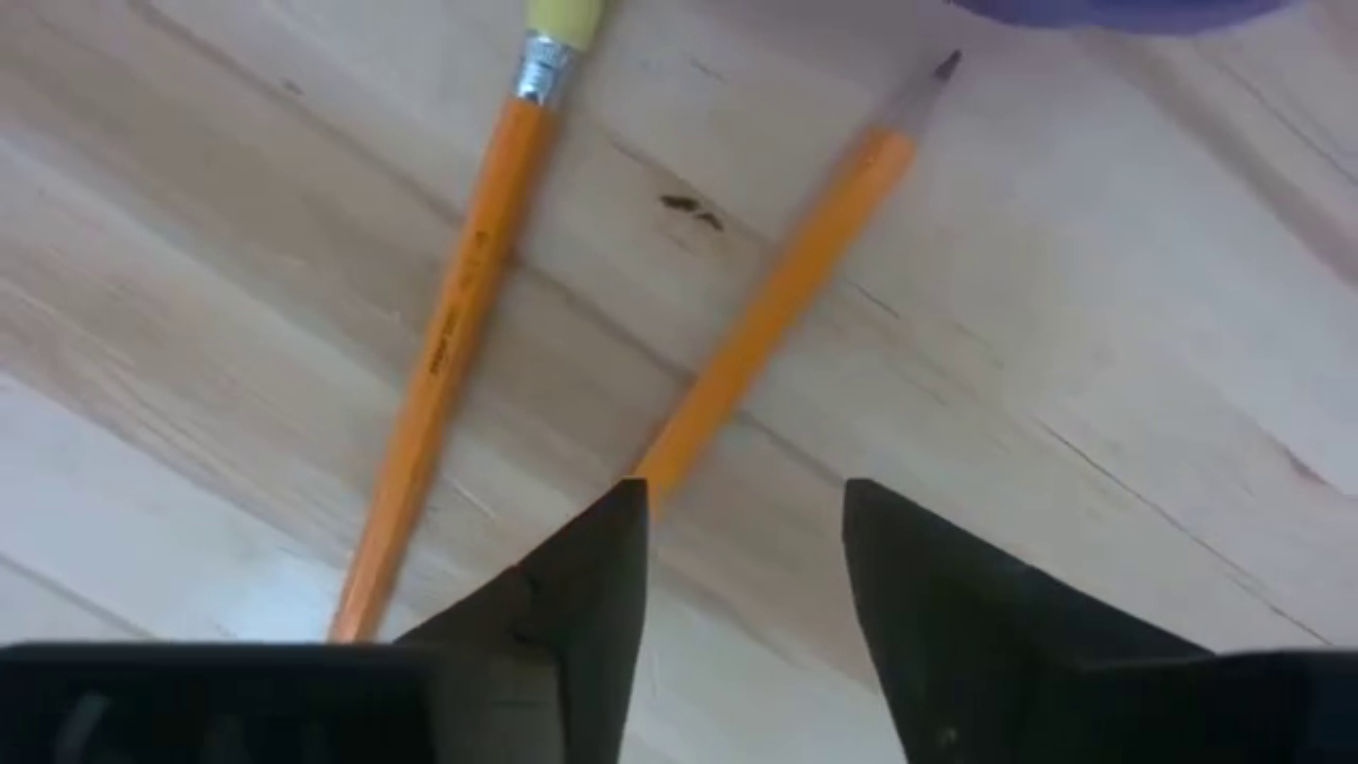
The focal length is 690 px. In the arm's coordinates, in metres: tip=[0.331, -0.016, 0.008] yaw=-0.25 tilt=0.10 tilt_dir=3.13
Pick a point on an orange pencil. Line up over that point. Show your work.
Orange pencil: at (871, 172)
Where the gripper would land: (749, 452)
Offset right in the image ≈ 0.016 m
Offset up in the image ≈ 0.049 m
Image right, in the arm's axes = (cos(yaw), sin(yaw)) = (cos(-0.25), sin(-0.25)) = (0.969, -0.247)
Image up, in the arm's axes = (-sin(yaw), cos(yaw)) = (0.247, 0.969)
Move = offset right × image right + offset up × image up = 0.016 × (0.969, -0.247) + 0.049 × (0.247, 0.969) = (0.028, 0.044) m
Target = tip + move = (0.331, -0.016) + (0.028, 0.044) = (0.359, 0.028) m
Distance to move = √(0.028² + 0.044²) = 0.052 m
Lined up to begin with (within 0.02 m)? 0.052 ≥ 0.02, so no
